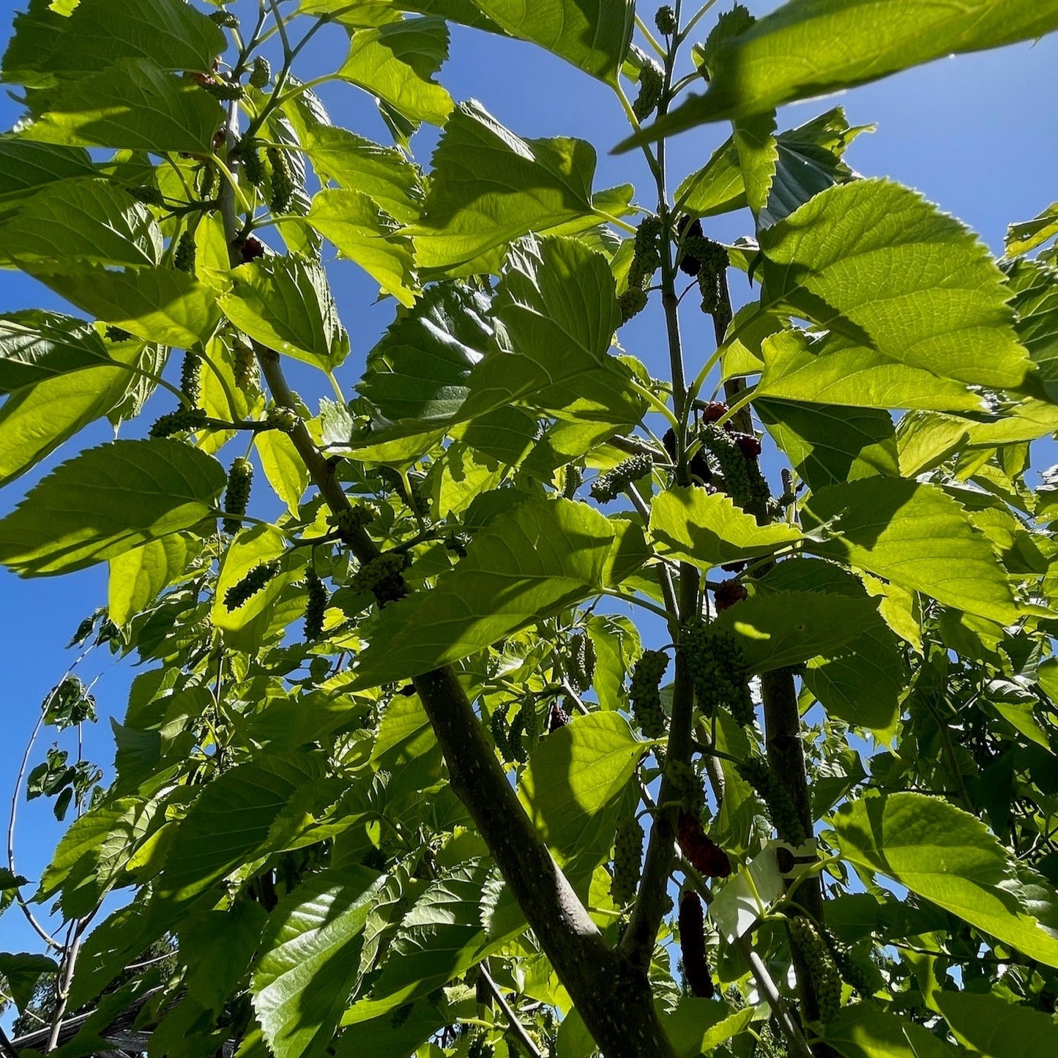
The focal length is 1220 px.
**Question:** How long is the unripe green mulberry at (717, 671) please? Reply in plain English.
**Answer:** Measured end to end, the unripe green mulberry at (717, 671) is approximately 3.7 centimeters.

**Question:** What gripper opening do I need for the unripe green mulberry at (717, 671)? Reply in plain English.
**Answer:** The true width of the unripe green mulberry at (717, 671) is 1.8 centimeters.

**Question:** Can you estimate how wide the dark ripe mulberry at (694, 946) actually is? Reply in plain English.
**Answer:** From the image, the width of the dark ripe mulberry at (694, 946) is estimated at 1.0 centimeters.

**Question:** From end to end, how long is the dark ripe mulberry at (694, 946)? Reply in plain English.
**Answer:** Tip to tip, the dark ripe mulberry at (694, 946) measures about 4.2 centimeters.

**Question:** Give the depth of the unripe green mulberry at (717, 671) relative to the camera. Reply in plain English.
**Answer:** Relative to the camera, the unripe green mulberry at (717, 671) sits at a depth of 38.2 centimeters.

